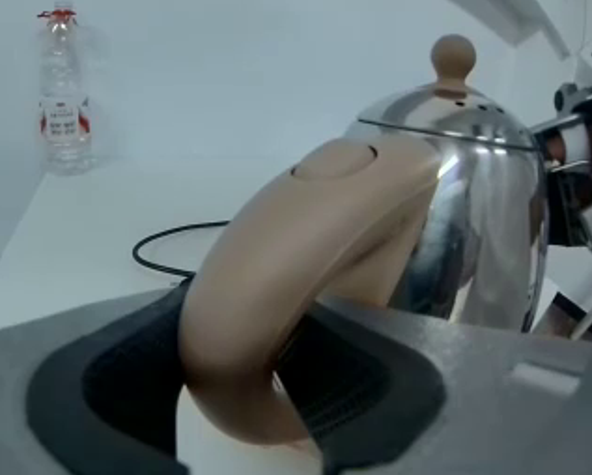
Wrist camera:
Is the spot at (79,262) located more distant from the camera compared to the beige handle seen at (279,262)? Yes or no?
Yes
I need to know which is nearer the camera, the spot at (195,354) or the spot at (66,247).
The spot at (195,354)
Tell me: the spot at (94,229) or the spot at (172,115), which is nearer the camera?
The spot at (94,229)
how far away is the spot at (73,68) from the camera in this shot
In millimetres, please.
About 332 mm
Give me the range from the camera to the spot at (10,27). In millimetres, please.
About 227 mm
